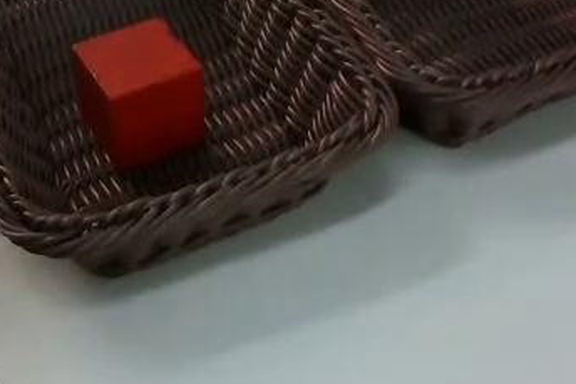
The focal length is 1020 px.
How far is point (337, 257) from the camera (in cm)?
48.8
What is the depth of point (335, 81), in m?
0.499
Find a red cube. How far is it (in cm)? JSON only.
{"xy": [138, 74], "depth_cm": 49.3}
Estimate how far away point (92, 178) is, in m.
0.520
